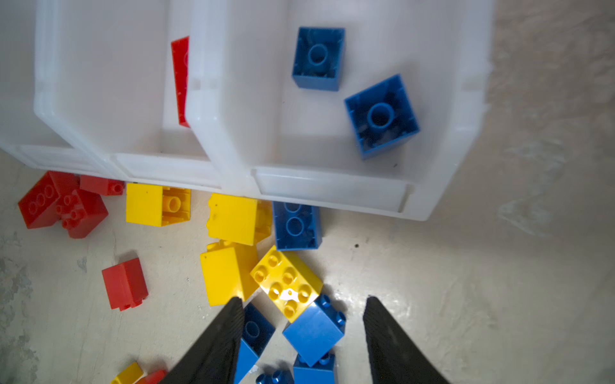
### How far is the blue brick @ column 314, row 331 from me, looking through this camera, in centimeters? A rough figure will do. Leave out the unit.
16

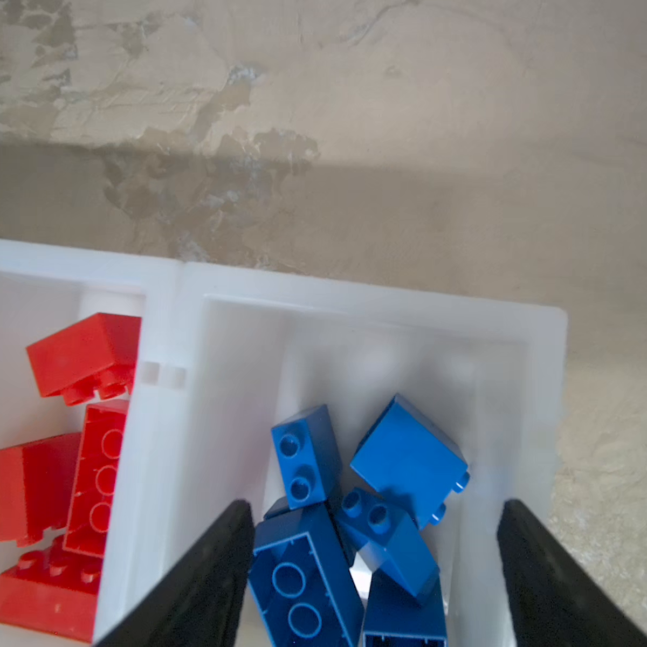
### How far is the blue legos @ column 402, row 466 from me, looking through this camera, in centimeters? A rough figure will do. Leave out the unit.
15

